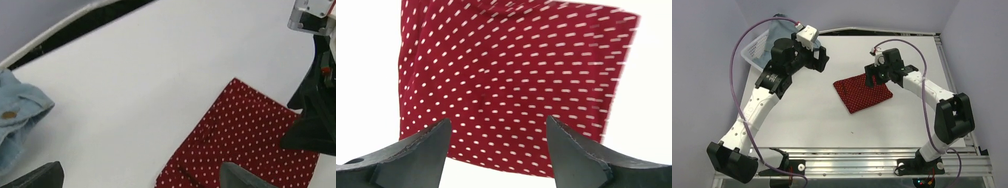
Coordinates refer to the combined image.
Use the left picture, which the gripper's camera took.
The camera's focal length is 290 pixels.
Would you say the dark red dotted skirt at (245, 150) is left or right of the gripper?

right

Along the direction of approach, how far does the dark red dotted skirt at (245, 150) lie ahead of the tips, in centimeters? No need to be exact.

roughly 20 cm

